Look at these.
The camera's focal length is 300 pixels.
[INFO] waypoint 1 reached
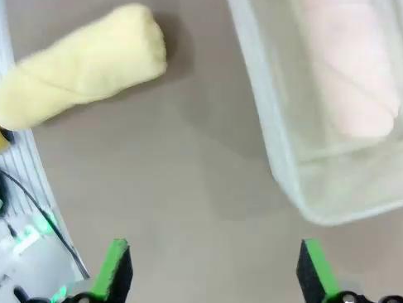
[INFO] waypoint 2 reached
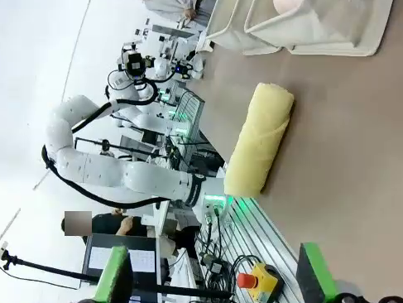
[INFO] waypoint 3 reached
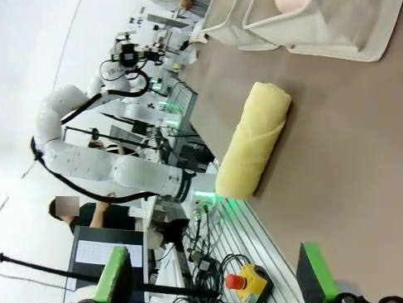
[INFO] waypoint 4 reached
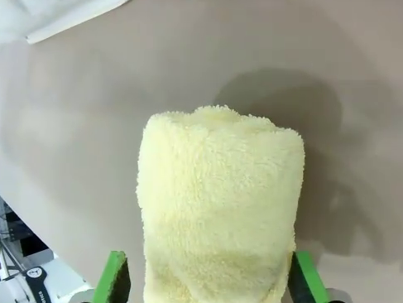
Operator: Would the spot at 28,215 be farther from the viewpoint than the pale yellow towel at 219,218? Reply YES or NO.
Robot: YES
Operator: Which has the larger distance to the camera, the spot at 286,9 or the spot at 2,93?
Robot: the spot at 2,93
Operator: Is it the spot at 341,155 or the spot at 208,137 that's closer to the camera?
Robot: the spot at 208,137
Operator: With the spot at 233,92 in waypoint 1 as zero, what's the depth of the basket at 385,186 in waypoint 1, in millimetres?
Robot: roughly -96 millimetres
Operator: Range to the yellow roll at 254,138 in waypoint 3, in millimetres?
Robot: roughly 521 millimetres
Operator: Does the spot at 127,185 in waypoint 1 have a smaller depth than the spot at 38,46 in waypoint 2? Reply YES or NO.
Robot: YES
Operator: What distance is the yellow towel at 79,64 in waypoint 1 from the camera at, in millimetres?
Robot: roughly 285 millimetres
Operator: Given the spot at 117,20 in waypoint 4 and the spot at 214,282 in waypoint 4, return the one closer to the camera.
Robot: the spot at 214,282 in waypoint 4
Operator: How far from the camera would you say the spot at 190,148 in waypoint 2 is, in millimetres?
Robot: roughly 2221 millimetres
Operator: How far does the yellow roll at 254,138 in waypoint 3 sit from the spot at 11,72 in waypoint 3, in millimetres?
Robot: roughly 5009 millimetres
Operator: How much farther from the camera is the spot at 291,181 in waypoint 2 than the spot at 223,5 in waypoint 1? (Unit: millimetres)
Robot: 179 millimetres
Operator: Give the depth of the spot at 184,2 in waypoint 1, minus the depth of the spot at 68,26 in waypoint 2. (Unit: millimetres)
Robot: -3936 millimetres
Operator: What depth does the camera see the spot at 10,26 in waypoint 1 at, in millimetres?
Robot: roughly 359 millimetres
